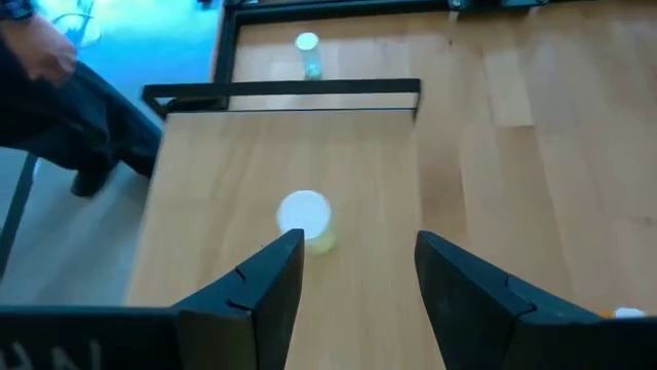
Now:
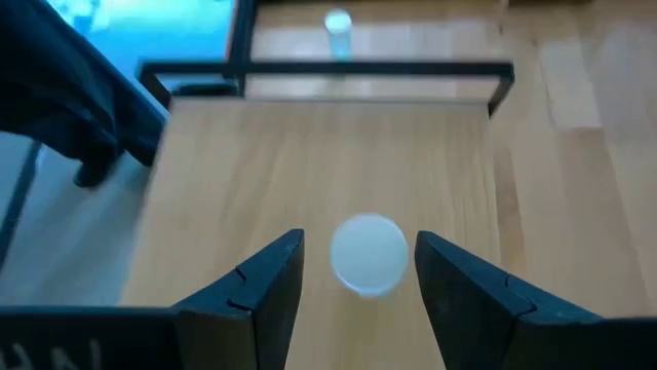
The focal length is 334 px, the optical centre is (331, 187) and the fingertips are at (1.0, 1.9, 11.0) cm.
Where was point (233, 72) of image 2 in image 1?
[218, 90]
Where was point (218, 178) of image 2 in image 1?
[207, 177]
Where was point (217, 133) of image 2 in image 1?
[204, 141]
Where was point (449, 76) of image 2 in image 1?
[381, 90]
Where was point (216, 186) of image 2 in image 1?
[206, 184]
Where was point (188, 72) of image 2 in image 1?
[180, 90]
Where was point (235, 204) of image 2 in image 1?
[219, 197]
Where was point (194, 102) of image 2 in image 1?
[185, 116]
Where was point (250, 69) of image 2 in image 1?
[232, 91]
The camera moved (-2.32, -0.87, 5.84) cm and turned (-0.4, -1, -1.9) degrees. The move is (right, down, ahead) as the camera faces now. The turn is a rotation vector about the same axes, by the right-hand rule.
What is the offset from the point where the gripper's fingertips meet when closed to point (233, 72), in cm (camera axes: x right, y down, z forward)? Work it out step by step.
Same point in image 1: (218, 90)
Lens distortion: small, but there's too little parallax to triangulate reliably
Estimated depth ~ 19.6 cm
Right of the camera = (x - centre x) * depth / focal length = (233 - 331) * 19.6 / 334 = -5.8 cm
Down from the camera = (y - centre y) * depth / focal length = (72 - 187) * 19.6 / 334 = -6.7 cm
From the fingertips = (right, down, depth) - fingertips = (-5.8, -6.7, 19.6) - (1.0, 1.9, 11.0) = (-6.8, -8.6, 8.6) cm
Between the fingers? no
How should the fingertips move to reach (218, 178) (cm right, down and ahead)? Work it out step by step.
Same point in image 1: (207, 177)
Lens distortion: small
With the camera's turn undone = (207, 177) rotated by (0.4, 1, 1.9) degrees = (214, 171)
Parallax in y = 171 - 178 = -7 px, too small to triangulate
Estimated depth ~ 20.2 cm
Right of the camera = (x - centre x) * depth / focal length = (218 - 331) * 20.2 / 334 = -6.8 cm
Down from the camera = (y - centre y) * depth / focal length = (178 - 187) * 20.2 / 334 = -0.5 cm
From the fingertips = (right, down, depth) - fingertips = (-6.8, -0.5, 20.2) - (1.0, 1.9, 11.0) = (-7.8, -2.4, 9.2) cm
Between the fingers? no
